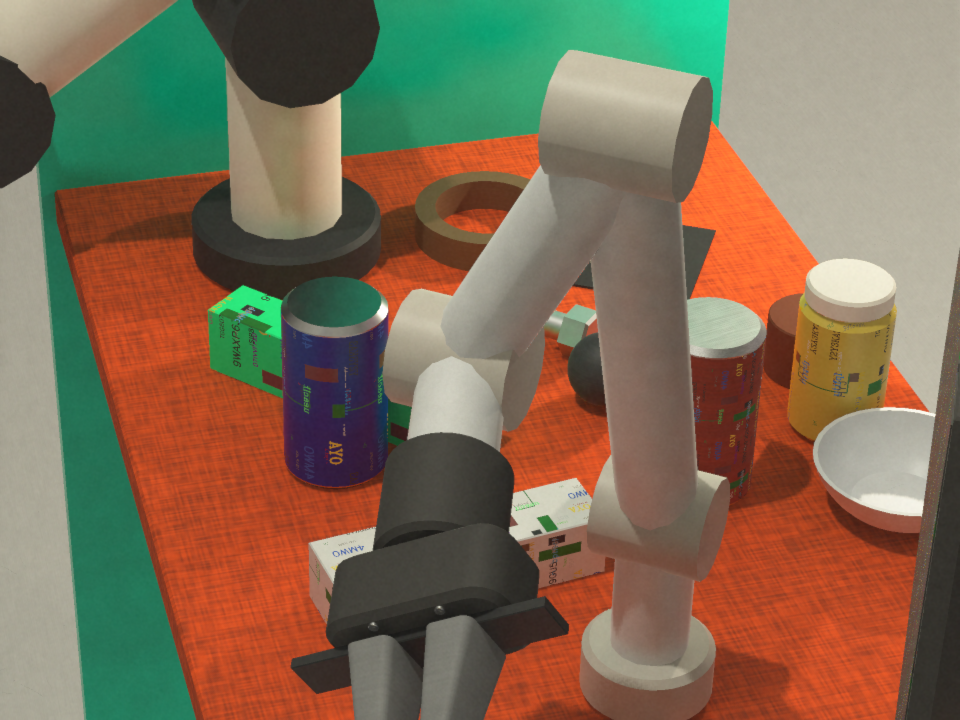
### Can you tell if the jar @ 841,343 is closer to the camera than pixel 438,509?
no

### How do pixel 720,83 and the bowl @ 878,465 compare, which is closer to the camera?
the bowl @ 878,465

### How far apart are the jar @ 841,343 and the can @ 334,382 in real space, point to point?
32 centimeters

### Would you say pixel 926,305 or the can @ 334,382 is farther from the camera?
pixel 926,305

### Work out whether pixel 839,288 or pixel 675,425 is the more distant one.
pixel 839,288

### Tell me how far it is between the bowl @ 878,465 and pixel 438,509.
55 centimeters

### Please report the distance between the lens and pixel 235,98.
172 centimeters

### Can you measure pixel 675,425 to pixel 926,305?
204 centimeters

